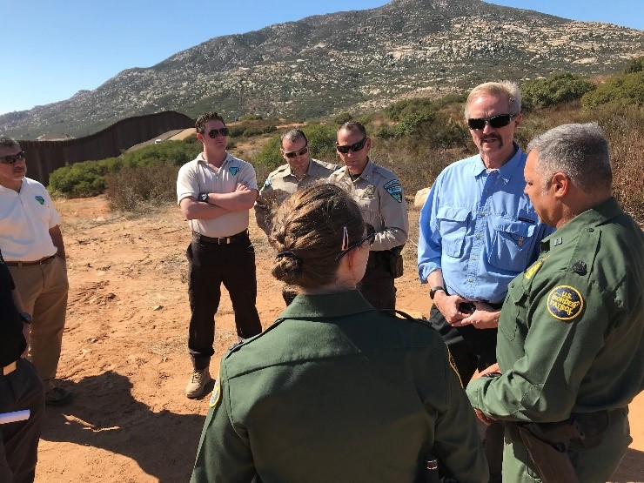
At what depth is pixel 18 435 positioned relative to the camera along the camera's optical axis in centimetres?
234

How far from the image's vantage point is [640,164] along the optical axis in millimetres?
7340

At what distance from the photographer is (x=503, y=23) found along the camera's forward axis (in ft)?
242

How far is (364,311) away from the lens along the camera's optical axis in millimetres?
1204

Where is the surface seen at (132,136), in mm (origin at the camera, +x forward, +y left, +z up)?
(30703, 12131, 6749)

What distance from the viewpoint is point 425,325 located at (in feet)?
4.08

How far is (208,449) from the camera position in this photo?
121 centimetres

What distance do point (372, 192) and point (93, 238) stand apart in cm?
780

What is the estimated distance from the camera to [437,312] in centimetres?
270

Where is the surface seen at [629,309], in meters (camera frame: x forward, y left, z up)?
(1.43, -0.92, -0.20)

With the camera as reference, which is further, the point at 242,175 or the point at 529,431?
the point at 242,175

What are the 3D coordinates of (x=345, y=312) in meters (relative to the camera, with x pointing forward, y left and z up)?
(1.18, -0.06, -0.18)

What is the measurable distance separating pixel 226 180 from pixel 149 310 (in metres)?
2.91

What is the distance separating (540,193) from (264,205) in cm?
262

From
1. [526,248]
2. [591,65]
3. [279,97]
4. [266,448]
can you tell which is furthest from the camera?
[279,97]

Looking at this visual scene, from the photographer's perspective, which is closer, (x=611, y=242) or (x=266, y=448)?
(x=266, y=448)

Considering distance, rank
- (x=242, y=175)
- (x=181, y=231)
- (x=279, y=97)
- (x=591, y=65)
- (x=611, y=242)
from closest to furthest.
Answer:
1. (x=611, y=242)
2. (x=242, y=175)
3. (x=181, y=231)
4. (x=591, y=65)
5. (x=279, y=97)

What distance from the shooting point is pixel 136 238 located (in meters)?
9.34

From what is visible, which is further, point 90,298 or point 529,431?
point 90,298

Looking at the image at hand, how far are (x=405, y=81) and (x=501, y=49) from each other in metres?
13.3

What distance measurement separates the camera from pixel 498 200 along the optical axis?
7.77ft

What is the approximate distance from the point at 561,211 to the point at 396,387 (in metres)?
0.93

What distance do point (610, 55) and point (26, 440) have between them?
179 ft
